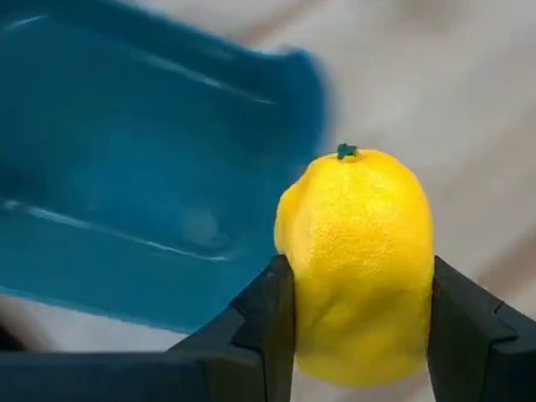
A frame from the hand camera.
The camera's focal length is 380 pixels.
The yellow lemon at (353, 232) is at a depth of four inches.
